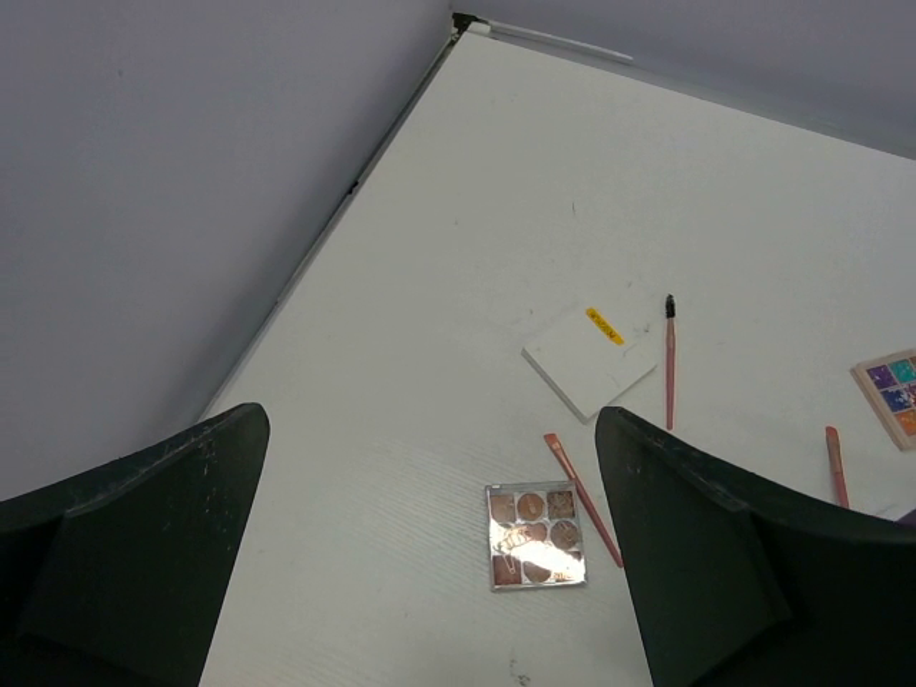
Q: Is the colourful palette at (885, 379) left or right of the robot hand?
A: right
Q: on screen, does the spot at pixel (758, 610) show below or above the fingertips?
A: below
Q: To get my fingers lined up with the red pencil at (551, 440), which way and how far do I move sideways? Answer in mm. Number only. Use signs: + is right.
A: 79
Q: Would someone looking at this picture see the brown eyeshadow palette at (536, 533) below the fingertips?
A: yes
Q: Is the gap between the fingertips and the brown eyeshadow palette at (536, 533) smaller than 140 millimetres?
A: no
